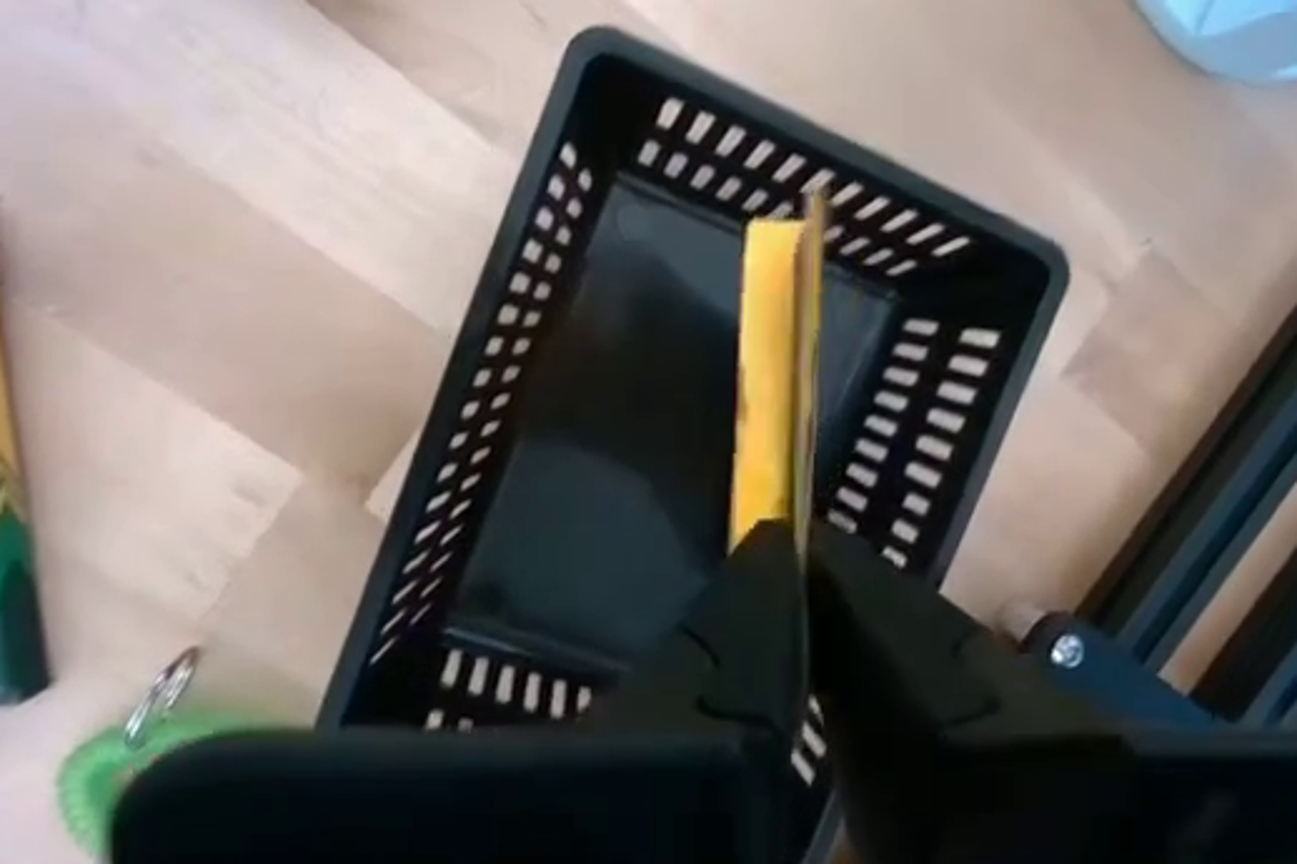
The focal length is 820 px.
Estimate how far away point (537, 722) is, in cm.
21.3
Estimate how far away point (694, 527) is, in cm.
22.4
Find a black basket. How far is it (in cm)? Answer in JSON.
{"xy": [559, 527], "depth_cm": 21.7}
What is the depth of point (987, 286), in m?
0.193
